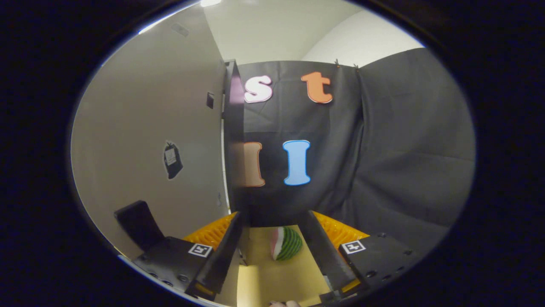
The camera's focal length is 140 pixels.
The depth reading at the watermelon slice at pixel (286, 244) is 542mm.
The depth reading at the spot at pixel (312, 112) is 722mm.
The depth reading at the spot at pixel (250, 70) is 685mm.
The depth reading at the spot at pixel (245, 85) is 707mm.
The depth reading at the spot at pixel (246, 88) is 714mm.
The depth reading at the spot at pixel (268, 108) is 735mm.
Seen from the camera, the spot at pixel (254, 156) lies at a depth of 792mm.
